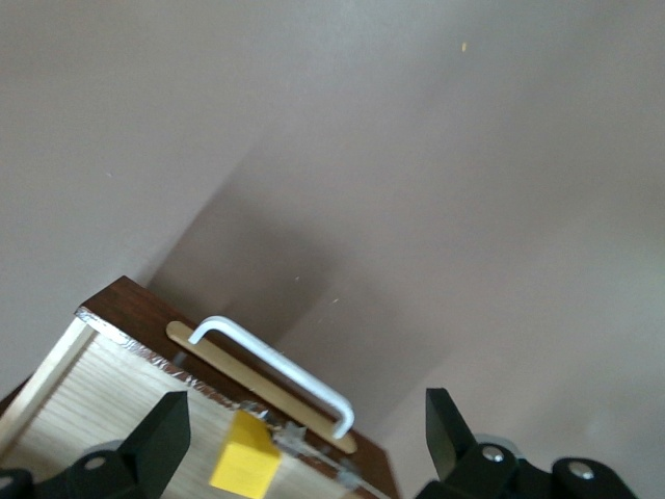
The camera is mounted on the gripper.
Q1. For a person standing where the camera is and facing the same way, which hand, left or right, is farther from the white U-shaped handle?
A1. right

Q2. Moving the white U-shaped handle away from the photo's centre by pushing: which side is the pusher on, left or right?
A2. right

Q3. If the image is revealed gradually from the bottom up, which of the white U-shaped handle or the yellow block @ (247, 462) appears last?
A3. the white U-shaped handle

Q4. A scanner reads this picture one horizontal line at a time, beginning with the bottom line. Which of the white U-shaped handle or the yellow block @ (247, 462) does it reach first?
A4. the yellow block

